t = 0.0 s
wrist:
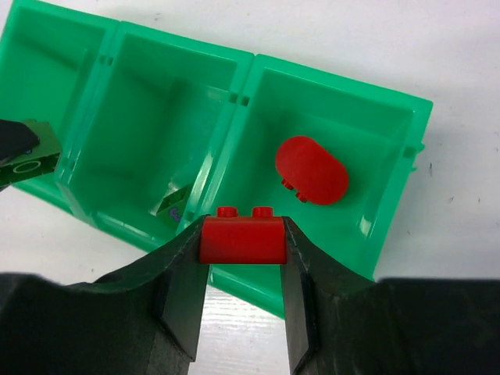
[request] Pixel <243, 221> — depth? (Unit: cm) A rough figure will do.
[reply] approx. 13 cm
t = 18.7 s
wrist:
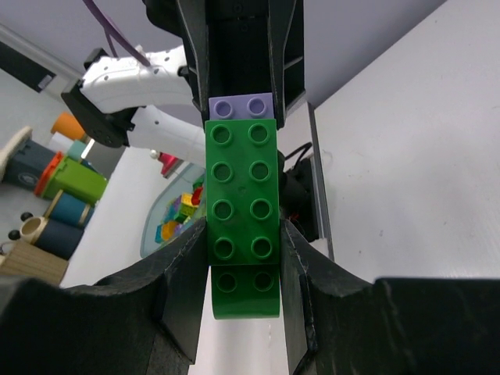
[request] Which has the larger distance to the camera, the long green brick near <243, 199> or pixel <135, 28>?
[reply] pixel <135, 28>
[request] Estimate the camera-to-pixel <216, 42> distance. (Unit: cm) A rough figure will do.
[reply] approx. 20 cm
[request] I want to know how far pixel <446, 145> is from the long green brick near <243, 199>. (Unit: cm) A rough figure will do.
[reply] approx. 39 cm
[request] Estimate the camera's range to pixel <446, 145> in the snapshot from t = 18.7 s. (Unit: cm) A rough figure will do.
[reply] approx. 41 cm
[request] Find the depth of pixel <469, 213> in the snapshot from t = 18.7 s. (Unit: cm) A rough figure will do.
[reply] approx. 34 cm
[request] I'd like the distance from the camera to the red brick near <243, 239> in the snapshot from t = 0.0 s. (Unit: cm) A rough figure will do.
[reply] approx. 12 cm
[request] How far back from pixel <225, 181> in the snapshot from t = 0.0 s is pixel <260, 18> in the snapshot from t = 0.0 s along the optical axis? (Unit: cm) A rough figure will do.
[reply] approx. 9 cm
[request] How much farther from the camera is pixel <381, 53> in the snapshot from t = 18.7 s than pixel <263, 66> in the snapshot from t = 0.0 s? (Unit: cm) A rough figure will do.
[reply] 47 cm
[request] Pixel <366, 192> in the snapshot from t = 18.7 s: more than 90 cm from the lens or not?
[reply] no
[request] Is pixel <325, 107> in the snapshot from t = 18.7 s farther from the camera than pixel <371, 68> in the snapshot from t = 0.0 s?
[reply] yes
